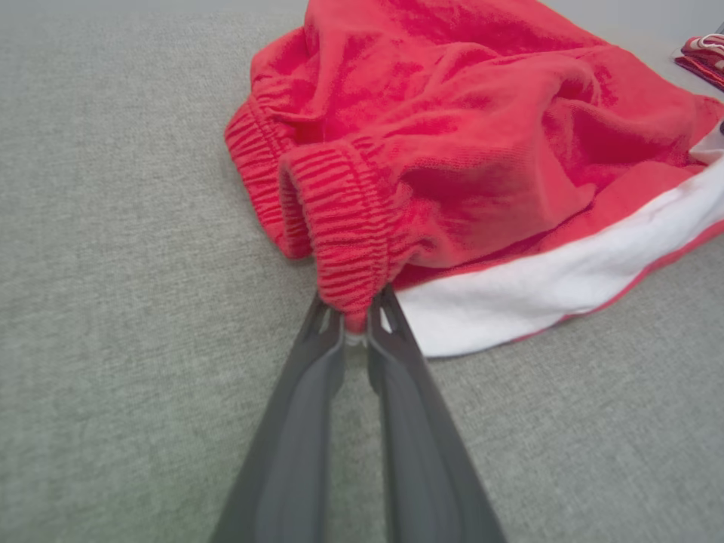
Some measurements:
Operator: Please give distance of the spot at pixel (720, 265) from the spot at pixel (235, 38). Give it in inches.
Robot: around 11 inches
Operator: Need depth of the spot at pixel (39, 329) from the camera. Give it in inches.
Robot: around 4 inches
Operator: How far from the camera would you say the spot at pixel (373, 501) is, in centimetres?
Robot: around 10 centimetres
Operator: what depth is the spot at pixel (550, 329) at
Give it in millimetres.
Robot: around 135 millimetres
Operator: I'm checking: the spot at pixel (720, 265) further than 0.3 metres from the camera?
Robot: no
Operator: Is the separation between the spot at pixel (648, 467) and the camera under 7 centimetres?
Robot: no
